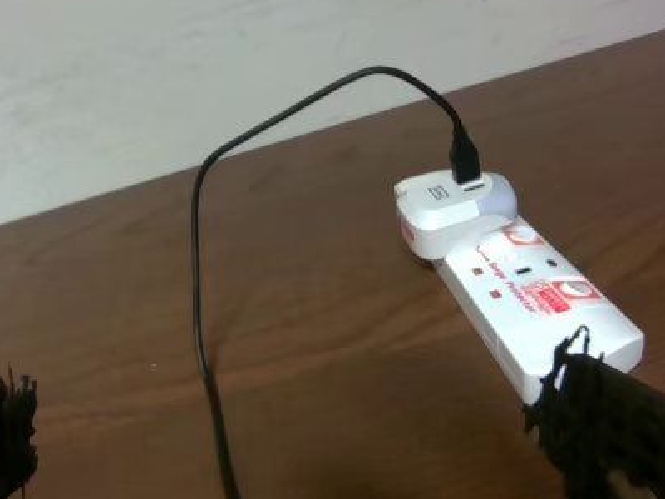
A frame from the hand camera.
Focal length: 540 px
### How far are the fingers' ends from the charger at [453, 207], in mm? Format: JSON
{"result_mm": 268}

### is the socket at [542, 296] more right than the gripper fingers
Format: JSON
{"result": true}

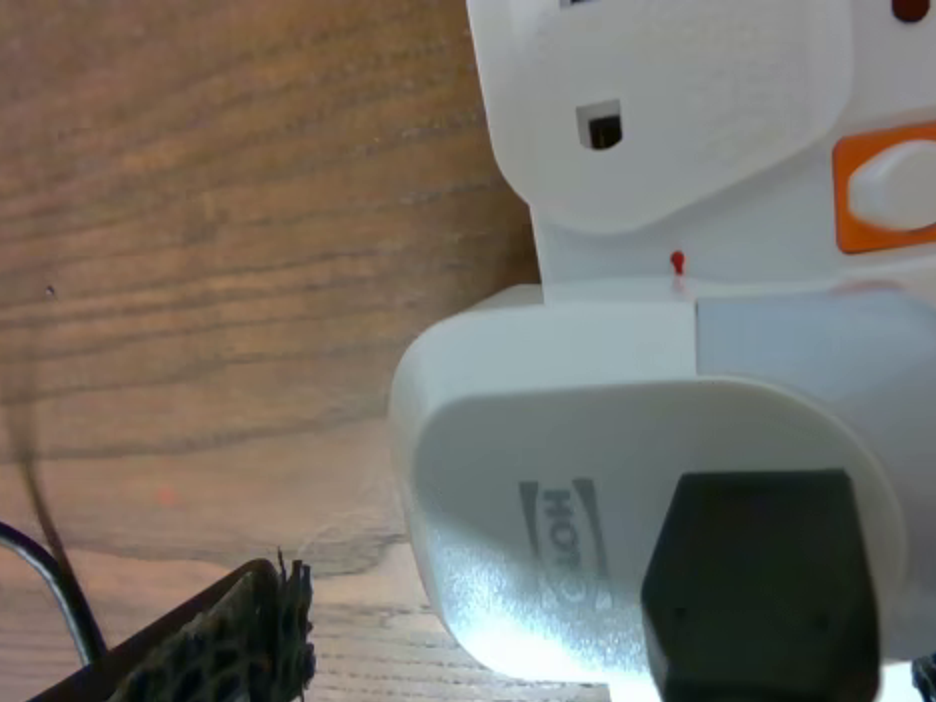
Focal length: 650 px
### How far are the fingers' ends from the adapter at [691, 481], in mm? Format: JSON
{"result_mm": 39}

